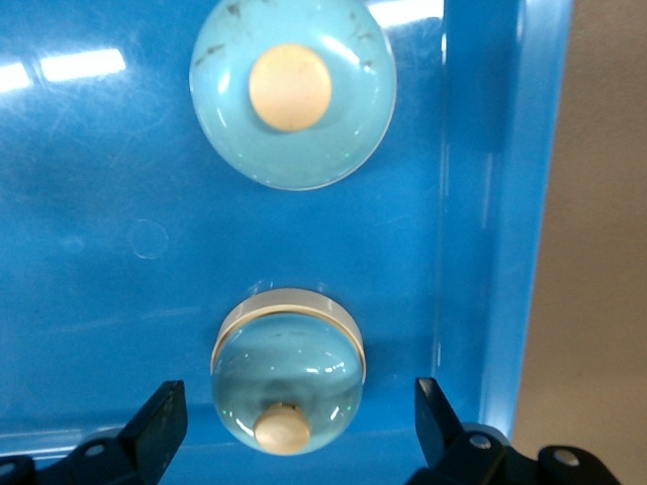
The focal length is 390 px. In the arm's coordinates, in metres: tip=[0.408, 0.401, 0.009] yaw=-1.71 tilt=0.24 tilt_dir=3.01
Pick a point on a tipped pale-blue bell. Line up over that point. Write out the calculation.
Tipped pale-blue bell: pixel (287, 373)
Spot straight below the gripper: (300, 386)
Error right in the image ≈ -0.002 m
Error up in the image ≈ 0.025 m
Image right, in the arm's axes = (cos(yaw), sin(yaw)) = (cos(-1.71), sin(-1.71)) = (-0.139, -0.990)
Image up, in the arm's axes = (-sin(yaw), cos(yaw)) = (0.990, -0.139)
Move = error right · image right + error up · image up = -0.002 · (-0.139, -0.990) + 0.025 · (0.990, -0.139) = (0.025, -0.001) m
New position = tip + move = (0.408, 0.401) + (0.025, -0.001) = (0.433, 0.400) m
Length of the move = √(0.025² + (-0.001)²) = 0.025 m
Lined up to begin with (within 0.02 m)? 0.025 ≥ 0.02, so no
